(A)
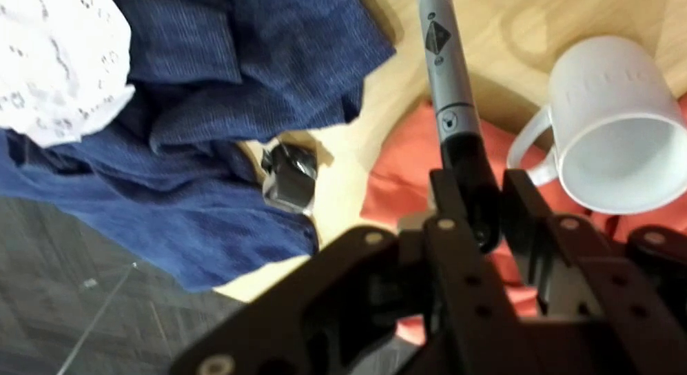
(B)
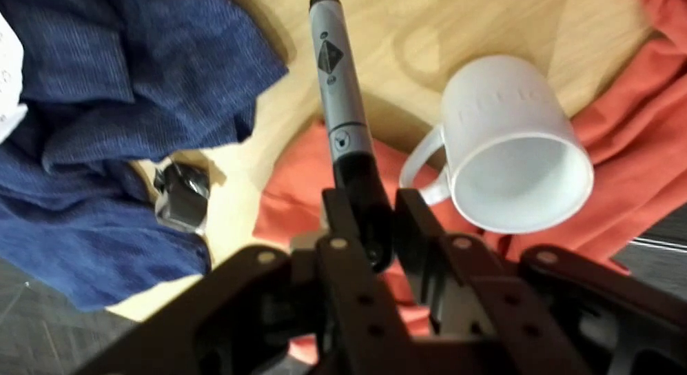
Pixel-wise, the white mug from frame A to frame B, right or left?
left

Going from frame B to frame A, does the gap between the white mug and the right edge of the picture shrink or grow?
shrink

